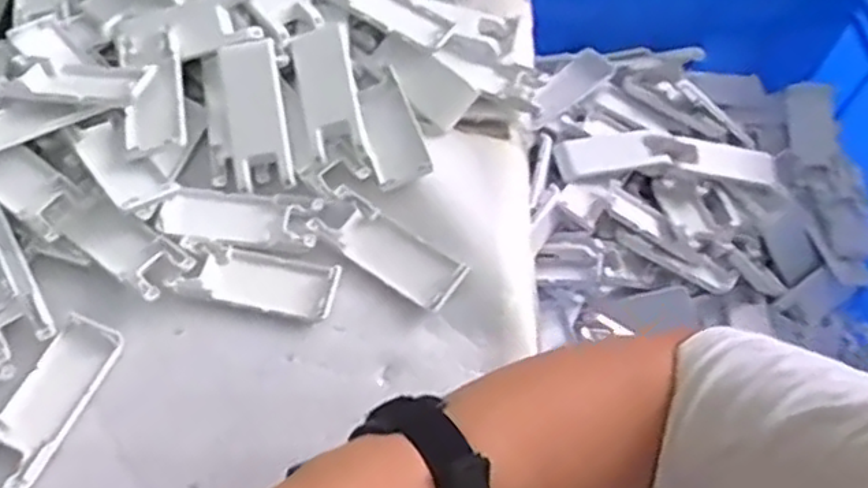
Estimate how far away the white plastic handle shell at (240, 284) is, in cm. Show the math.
Edge pixels: (167, 269), (334, 298)
Real size ≈ 10.9 cm
Apparent size = √((334 − 167)² + (298 − 269)²) = 169 px
Focal length ≈ 780 px
Depth = focal length × real size / apparent size = 780 × 10.9 / 169 = 50.3 cm
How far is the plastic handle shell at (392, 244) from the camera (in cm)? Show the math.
Edge pixels: (322, 207), (453, 294)
Real size ≈ 10.3 cm
Apparent size = √((453 − 322)² + (294 − 207)²) = 157 px
Depth = focal length × real size / apparent size = 780 × 10.3 / 157 = 51.2 cm
